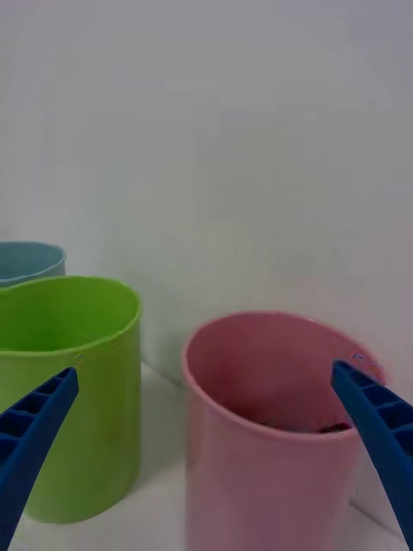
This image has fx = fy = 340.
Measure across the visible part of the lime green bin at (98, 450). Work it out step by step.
Actual span ≈ 27.5 cm
Edge pixels: (70, 276), (70, 522)
Apparent span = 522 - 276 = 246 px
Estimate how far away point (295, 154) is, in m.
0.33
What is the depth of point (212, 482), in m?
0.27
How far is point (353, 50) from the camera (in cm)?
28.1
